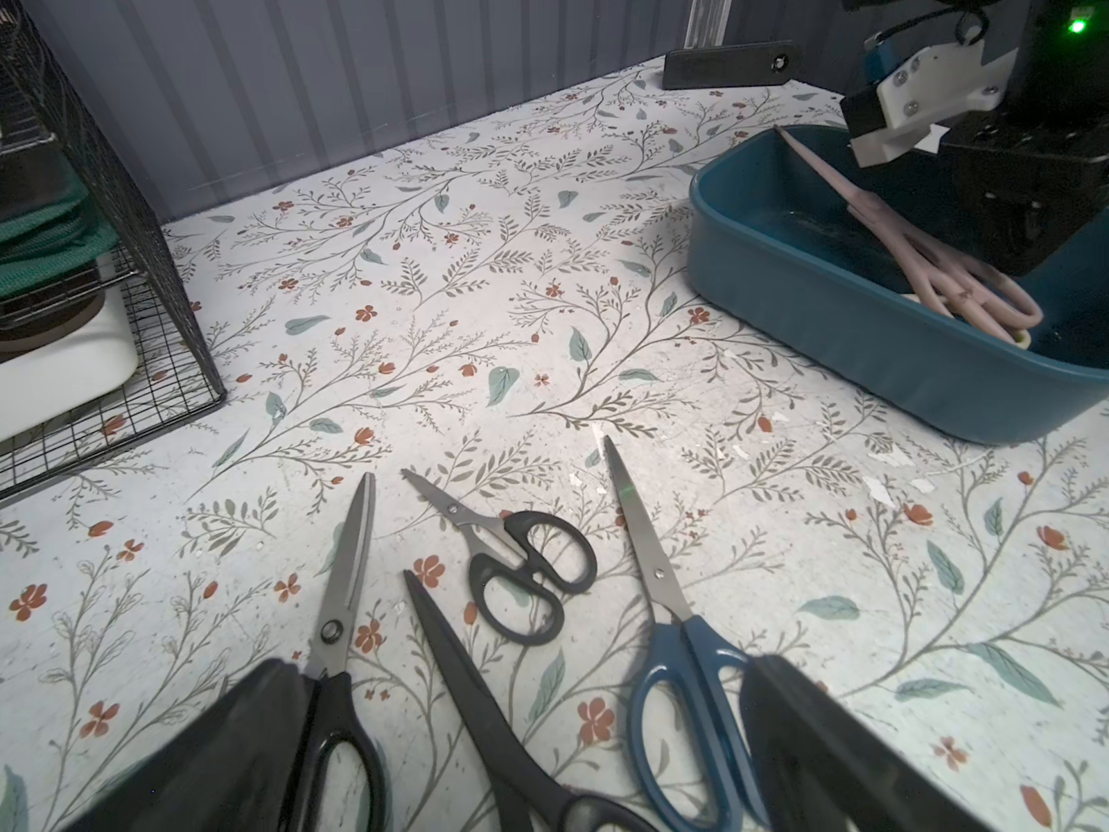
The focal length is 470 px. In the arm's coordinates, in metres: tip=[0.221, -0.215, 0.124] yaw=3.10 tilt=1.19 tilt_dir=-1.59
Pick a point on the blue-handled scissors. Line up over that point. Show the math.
Blue-handled scissors: at (690, 654)
Going straight down, the gripper lands at: (535, 758)
Error right in the image ~ 0.066 m
Error up in the image ~ 0.033 m
Image right, in the arm's axes = (cos(yaw), sin(yaw)) = (cos(3.10), sin(3.10)) = (-0.999, 0.042)
Image up, in the arm's axes = (-sin(yaw), cos(yaw)) = (-0.042, -0.999)
Move = error right * image right + error up * image up = 0.066 * (-0.999, 0.042) + 0.033 * (-0.042, -0.999) = (-0.067, -0.030) m
New position = tip + move = (0.221, -0.215) + (-0.067, -0.030) = (0.154, -0.245) m
Length of the move = sqrt((-0.067)**2 + (-0.030)**2) = 0.073 m
Lined up before moving (within 0.02 m)? 0.073 >= 0.02, so no
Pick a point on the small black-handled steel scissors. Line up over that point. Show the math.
Small black-handled steel scissors: at (513, 527)
Going straight down, the gripper lands at: (535, 758)
Error right in the image ~ -0.008 m
Error up in the image ~ 0.091 m
Image right, in the arm's axes = (cos(yaw), sin(yaw)) = (cos(3.10), sin(3.10)) = (-0.999, 0.042)
Image up, in the arm's axes = (-sin(yaw), cos(yaw)) = (-0.042, -0.999)
Move = error right * image right + error up * image up = -0.008 * (-0.999, 0.042) + 0.091 * (-0.042, -0.999) = (0.004, -0.091) m
New position = tip + move = (0.221, -0.215) + (0.004, -0.091) = (0.225, -0.306) m
Length of the move = sqrt(0.004**2 + (-0.091)**2) = 0.091 m
Lined up before moving (within 0.02 m)? 0.091 >= 0.02, so no
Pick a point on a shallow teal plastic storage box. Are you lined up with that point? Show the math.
Shallow teal plastic storage box: at (787, 261)
Going straight down, the gripper lands at: (535, 758)
Error right in the image ~ 0.147 m
Error up in the image ~ 0.202 m
Image right, in the arm's axes = (cos(yaw), sin(yaw)) = (cos(3.10), sin(3.10)) = (-0.999, 0.042)
Image up, in the arm's axes = (-sin(yaw), cos(yaw)) = (-0.042, -0.999)
Move = error right * image right + error up * image up = 0.147 * (-0.999, 0.042) + 0.202 * (-0.042, -0.999) = (-0.155, -0.196) m
New position = tip + move = (0.221, -0.215) + (-0.155, -0.196) = (0.066, -0.411) m
Length of the move = sqrt((-0.155)**2 + (-0.196)**2) = 0.250 m
Lined up (within 0.02 m)? 0.250 >= 0.02, so no
